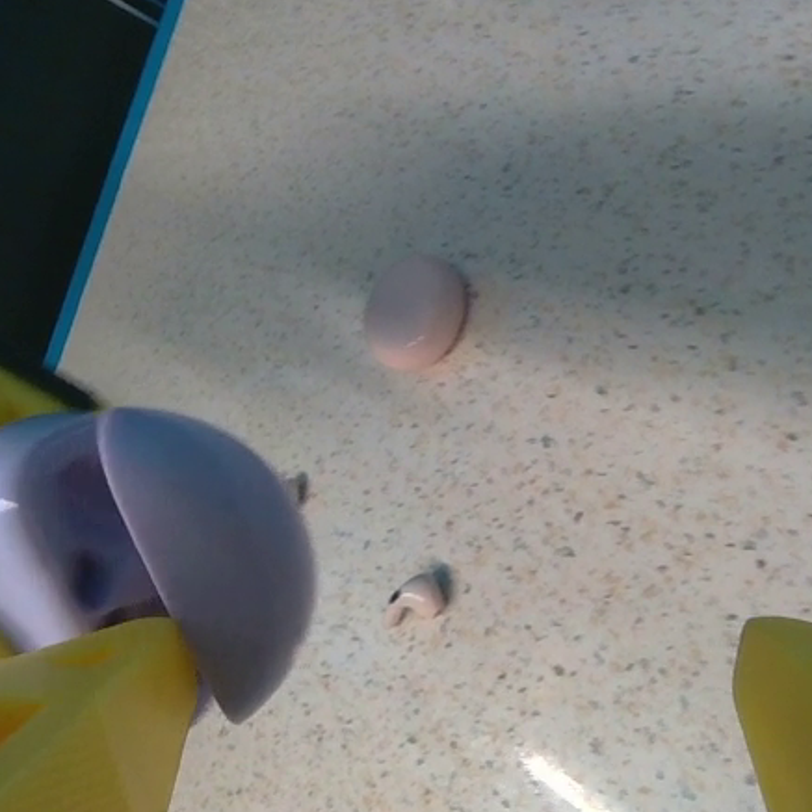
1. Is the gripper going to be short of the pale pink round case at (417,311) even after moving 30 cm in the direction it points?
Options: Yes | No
No
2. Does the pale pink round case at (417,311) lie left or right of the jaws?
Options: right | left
left
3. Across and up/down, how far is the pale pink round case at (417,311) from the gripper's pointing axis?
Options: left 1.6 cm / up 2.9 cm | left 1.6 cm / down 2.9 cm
left 1.6 cm / down 2.9 cm
